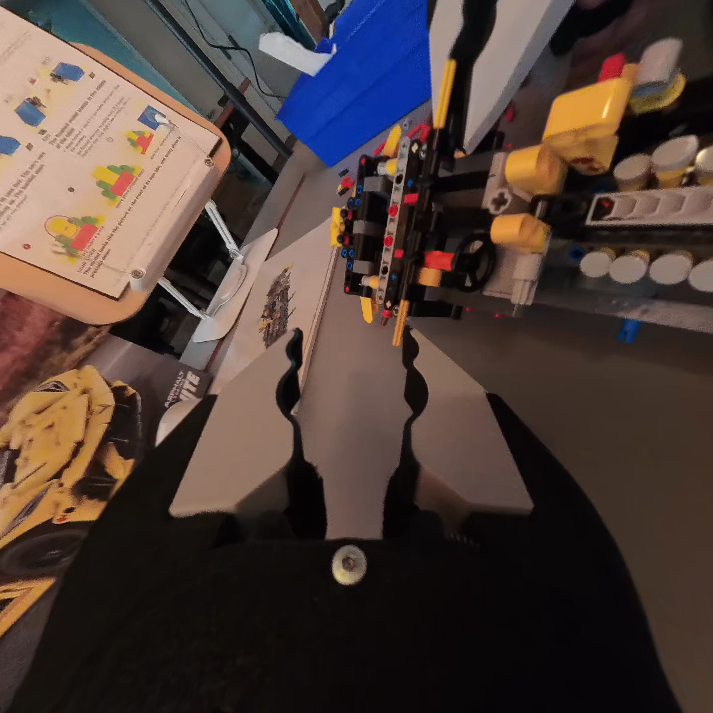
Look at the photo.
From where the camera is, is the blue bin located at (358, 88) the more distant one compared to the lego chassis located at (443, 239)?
Yep.
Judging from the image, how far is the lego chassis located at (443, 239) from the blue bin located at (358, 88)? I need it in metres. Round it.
I'd say 0.36 m.
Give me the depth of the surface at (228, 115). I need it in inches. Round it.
Looks like 67 in.
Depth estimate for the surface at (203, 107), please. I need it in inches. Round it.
Looks like 147 in.
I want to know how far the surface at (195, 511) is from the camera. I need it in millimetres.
I'd estimate 61 mm.
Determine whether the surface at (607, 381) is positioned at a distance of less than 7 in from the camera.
Yep.
